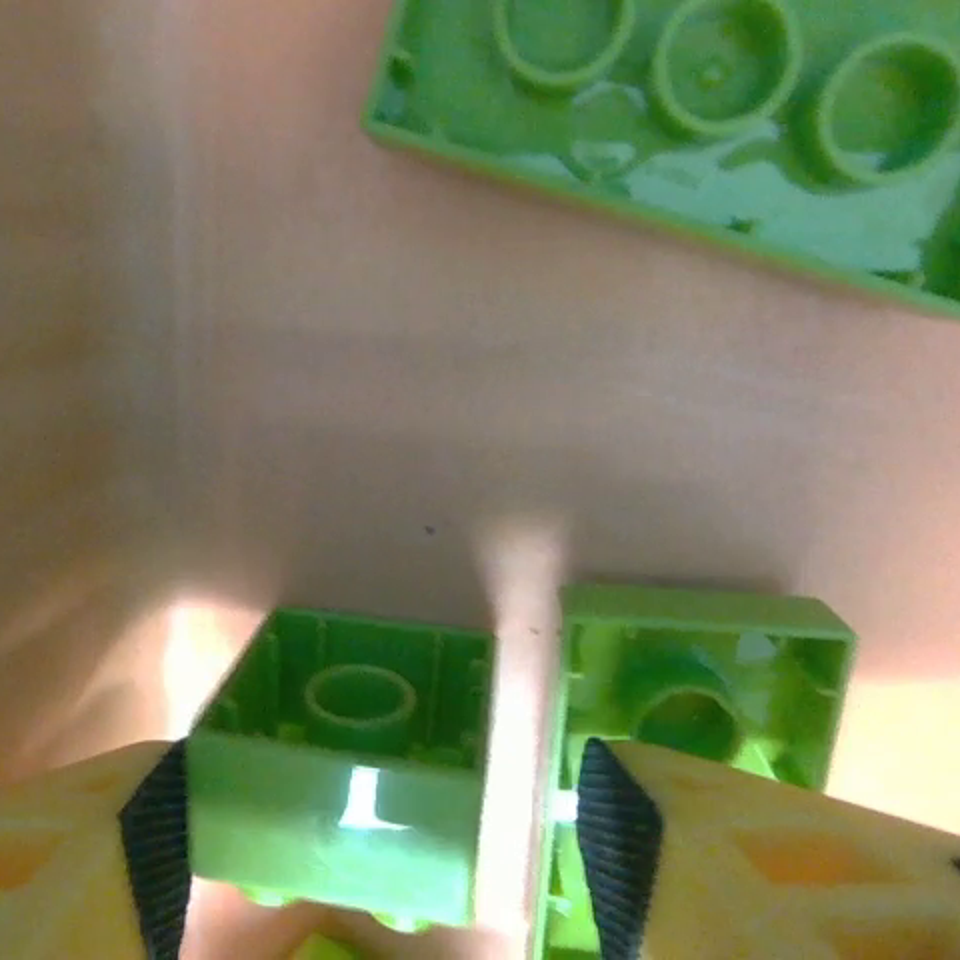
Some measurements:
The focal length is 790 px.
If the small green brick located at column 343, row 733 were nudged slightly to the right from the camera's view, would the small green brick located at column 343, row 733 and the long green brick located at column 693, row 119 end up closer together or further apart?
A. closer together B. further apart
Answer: A
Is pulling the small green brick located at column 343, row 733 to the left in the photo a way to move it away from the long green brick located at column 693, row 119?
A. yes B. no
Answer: A
